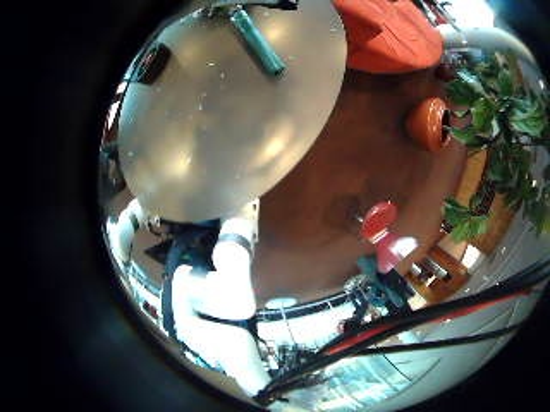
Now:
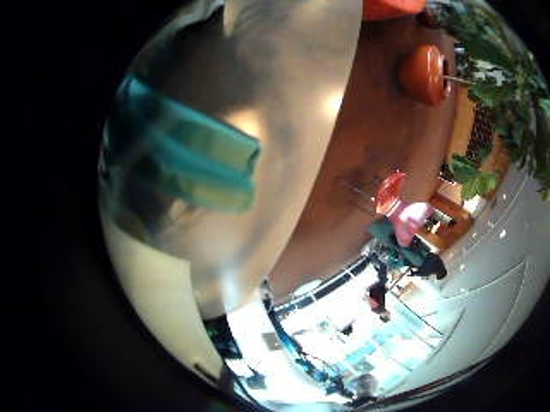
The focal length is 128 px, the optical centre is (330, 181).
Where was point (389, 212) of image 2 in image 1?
[375, 239]
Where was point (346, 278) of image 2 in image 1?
[323, 307]
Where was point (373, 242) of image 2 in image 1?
[359, 279]
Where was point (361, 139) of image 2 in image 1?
[363, 172]
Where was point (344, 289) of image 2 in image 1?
[319, 317]
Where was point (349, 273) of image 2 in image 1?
[328, 303]
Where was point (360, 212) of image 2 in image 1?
[350, 239]
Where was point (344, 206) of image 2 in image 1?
[337, 228]
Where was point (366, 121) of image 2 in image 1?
[370, 157]
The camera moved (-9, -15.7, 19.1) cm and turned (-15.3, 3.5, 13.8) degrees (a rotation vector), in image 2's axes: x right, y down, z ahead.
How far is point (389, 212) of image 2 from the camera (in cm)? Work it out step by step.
Same point in image 1: (375, 239)
Lens distortion: too large to triangulate
Depth: about 119.4 cm
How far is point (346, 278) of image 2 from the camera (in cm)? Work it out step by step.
Same point in image 1: (323, 307)
Lens distortion: too large to triangulate
Depth: about 256.5 cm
